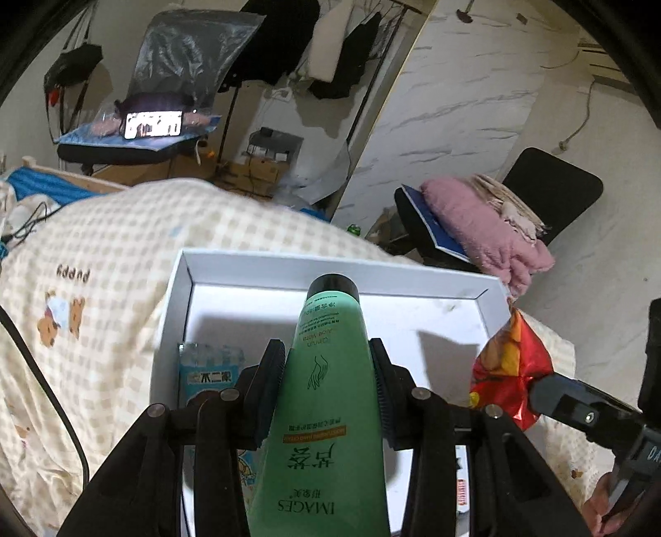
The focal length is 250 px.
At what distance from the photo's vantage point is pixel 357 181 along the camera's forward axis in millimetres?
1093

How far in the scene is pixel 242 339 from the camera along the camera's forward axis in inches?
5.92

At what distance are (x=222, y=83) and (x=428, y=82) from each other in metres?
0.936

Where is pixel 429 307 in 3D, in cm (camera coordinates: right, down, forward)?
(9.0, 2.2, 20.2)

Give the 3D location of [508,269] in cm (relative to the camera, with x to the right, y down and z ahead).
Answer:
(46.6, -3.1, 51.5)

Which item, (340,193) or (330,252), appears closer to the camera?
(330,252)

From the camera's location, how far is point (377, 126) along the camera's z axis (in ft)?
3.009

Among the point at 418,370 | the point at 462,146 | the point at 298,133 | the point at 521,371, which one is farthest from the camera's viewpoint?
the point at 298,133

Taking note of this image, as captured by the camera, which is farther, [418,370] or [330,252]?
[330,252]

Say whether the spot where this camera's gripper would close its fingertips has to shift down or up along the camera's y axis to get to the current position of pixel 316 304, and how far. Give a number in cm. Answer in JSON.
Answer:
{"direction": "up", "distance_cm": 2.4}

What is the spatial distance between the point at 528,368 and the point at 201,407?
134 mm

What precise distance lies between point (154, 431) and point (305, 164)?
1671mm

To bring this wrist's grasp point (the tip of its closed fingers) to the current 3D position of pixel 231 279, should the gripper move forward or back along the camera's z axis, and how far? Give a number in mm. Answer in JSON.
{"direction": "forward", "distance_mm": 30}

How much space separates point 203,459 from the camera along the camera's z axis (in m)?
0.047

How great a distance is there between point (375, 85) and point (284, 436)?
147.6 cm

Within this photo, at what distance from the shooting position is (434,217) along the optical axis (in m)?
0.679

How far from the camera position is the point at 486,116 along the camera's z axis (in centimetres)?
79.7

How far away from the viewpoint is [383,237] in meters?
1.090

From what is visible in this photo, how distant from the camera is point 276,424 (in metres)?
0.078

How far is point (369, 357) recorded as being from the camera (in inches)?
3.84

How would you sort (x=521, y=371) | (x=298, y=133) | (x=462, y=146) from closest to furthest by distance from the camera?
(x=521, y=371) → (x=462, y=146) → (x=298, y=133)

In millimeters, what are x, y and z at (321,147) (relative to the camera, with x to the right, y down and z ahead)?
(-17, -846, 1437)

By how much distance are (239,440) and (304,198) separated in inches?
54.62

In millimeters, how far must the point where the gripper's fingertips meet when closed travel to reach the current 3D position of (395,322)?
78

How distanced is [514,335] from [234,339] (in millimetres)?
157

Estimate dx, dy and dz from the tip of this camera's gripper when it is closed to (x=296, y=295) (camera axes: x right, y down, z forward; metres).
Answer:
(-0.019, -0.026, 0.046)

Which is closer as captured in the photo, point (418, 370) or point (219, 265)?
point (219, 265)
